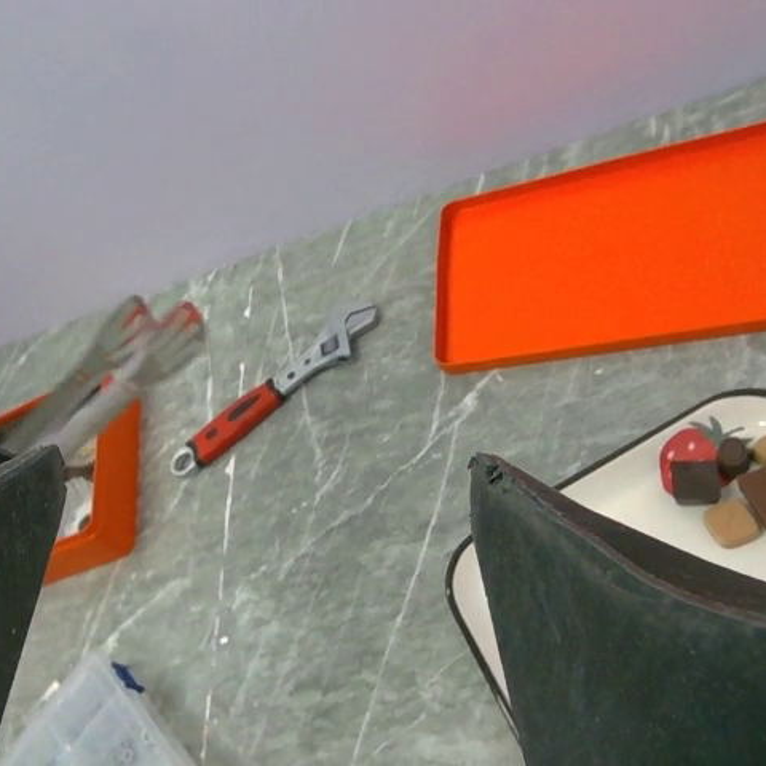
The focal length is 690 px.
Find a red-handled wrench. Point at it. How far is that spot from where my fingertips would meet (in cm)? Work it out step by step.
Where the fingertips would meet: pixel (260, 467), depth ~ 14.9 cm
Red-handled wrench: pixel (351, 319), depth ~ 68.2 cm
Ahead = object depth - fingertip depth = 68.2 - 14.9 = 53.3 cm
Right of the fingertips ~ 6.9 cm
Down from the fingertips ~ -7.8 cm
Total distance = sqrt(ahead**2 + right**2 + down**2) = sqrt(53.3**2 + 6.9**2 + (-7.8)**2) = 54.3 cm
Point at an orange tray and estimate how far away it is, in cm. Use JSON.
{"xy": [694, 240], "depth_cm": 55.7}
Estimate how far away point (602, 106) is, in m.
0.651
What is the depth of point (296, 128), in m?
0.695
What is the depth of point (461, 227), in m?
0.687
